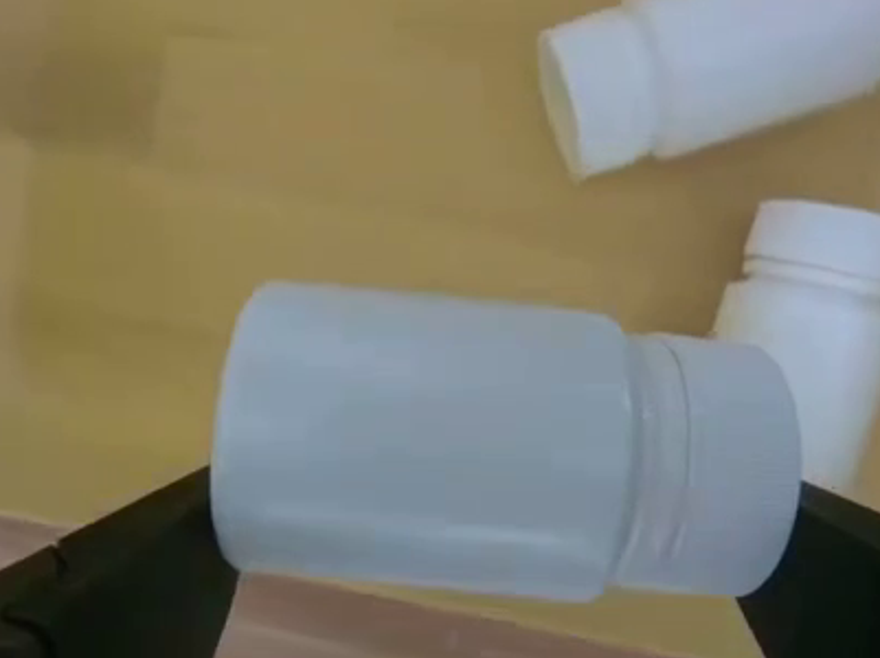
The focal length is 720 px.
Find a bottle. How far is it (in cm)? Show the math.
Location: (477, 446)
Endpoints: (218, 421), (797, 476)
Span in pixels = sqrt((797 - 218)**2 + (476 - 421)**2) = 582 px
Actual span ~ 6.9 cm
Depth = focal length * actual span / span in pixels = 720 * 6.9 / 582 = 8.5 cm
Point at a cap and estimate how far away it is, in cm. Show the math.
Location: (598, 73)
Endpoints: (577, 18), (626, 164)
Span in pixels = sqrt((626 - 577)**2 + (164 - 18)**2) = 154 px
Actual span ~ 3.4 cm
Depth = focal length * actual span / span in pixels = 720 * 3.4 / 154 = 15.9 cm
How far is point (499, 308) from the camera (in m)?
0.094
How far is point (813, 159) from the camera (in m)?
0.189
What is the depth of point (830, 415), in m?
0.159
